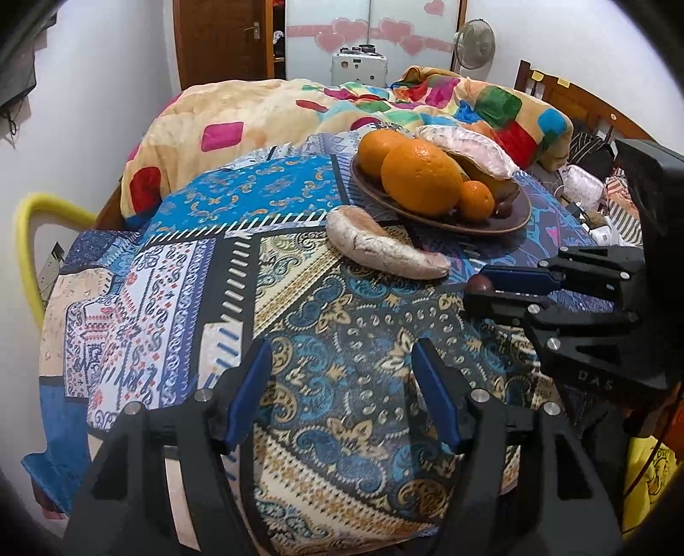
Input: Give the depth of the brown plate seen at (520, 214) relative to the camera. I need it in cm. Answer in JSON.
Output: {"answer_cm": 20.8}
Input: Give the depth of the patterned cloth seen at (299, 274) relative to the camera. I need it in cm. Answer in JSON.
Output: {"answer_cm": 18.0}
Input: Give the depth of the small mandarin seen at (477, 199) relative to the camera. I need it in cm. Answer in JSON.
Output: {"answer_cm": 18.9}
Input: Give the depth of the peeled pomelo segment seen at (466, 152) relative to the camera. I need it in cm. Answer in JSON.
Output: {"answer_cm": 21.5}
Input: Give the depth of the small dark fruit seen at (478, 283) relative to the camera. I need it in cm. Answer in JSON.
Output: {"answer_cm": 15.4}
